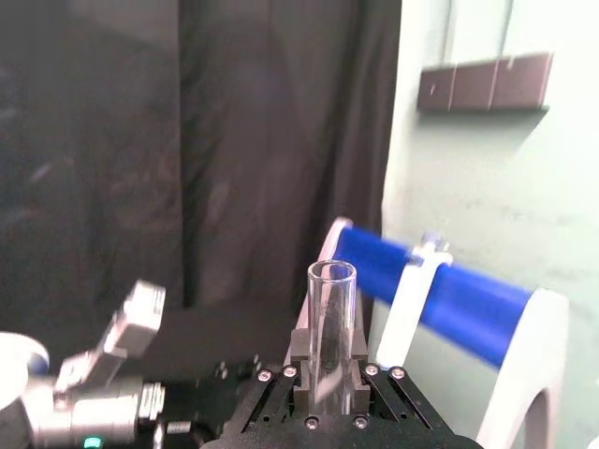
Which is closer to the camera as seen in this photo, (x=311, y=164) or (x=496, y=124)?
(x=496, y=124)

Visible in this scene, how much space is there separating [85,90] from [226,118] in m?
0.250

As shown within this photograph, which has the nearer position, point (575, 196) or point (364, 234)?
point (364, 234)

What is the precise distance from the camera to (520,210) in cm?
68.4

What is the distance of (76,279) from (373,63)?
2.473 feet

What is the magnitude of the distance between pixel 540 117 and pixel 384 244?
0.425m

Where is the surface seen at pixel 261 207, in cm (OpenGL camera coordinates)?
(-8.5, 4.1, -83.6)

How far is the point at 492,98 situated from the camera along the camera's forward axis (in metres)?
0.664

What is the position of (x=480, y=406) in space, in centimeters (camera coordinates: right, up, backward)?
(39.1, -39.1, -78.7)

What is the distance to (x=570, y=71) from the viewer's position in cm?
59.8

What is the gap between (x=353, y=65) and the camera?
2.670 ft

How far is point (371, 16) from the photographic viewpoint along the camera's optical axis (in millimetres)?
787

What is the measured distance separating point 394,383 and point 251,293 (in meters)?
0.779

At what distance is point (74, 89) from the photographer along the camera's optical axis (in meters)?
0.600

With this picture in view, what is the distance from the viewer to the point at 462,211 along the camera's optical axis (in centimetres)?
78.3

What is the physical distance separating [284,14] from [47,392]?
2.399 ft

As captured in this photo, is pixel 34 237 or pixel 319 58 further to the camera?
pixel 319 58

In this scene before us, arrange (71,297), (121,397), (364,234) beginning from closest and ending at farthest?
(121,397) → (364,234) → (71,297)

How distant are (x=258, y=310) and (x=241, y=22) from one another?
1.957ft

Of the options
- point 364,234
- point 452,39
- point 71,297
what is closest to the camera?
point 364,234

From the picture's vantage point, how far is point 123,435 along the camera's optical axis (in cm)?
33.6

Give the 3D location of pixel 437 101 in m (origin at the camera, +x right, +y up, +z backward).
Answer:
(0.286, 0.256, -0.758)

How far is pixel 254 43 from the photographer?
727 millimetres
